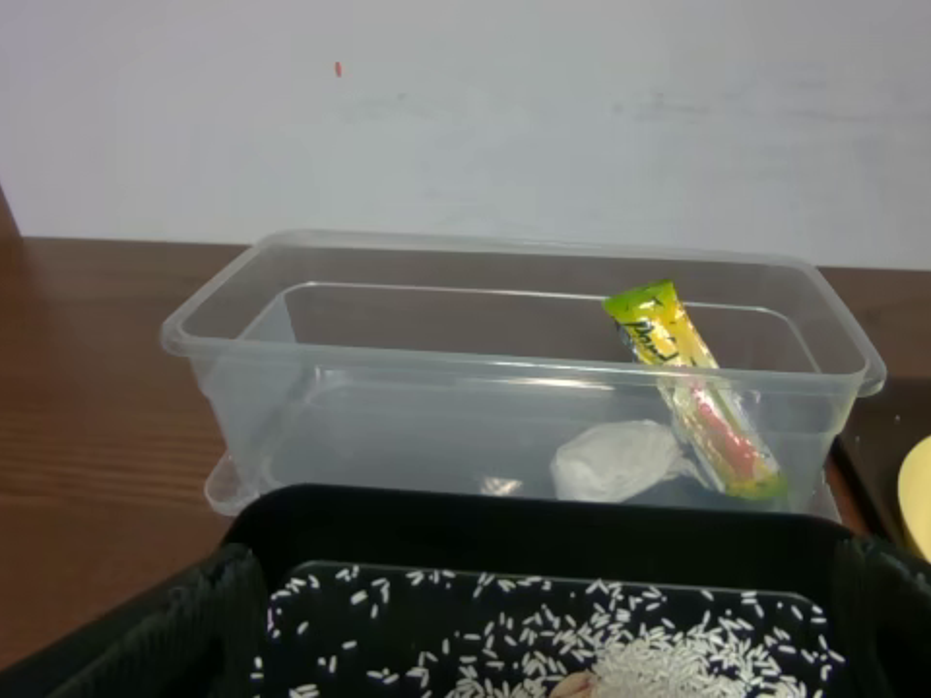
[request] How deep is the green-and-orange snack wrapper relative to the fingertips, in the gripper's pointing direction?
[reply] Around 0.245 m
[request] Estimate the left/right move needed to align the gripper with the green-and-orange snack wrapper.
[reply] 0.057 m right
